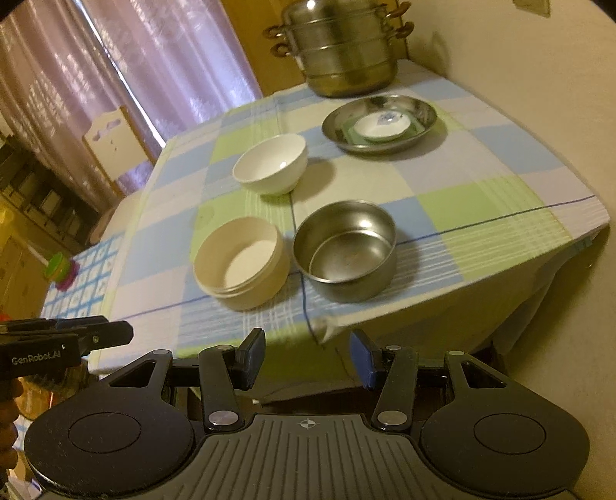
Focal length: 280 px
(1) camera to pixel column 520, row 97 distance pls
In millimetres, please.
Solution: ~357 mm
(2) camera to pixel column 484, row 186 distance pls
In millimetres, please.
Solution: ~337 mm
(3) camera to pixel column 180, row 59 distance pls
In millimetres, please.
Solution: ~1257 mm
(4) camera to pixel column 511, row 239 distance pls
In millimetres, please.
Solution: ~279 mm
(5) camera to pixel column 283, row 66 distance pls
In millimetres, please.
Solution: ~733 mm
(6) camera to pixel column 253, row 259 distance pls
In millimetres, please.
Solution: ~380 mm
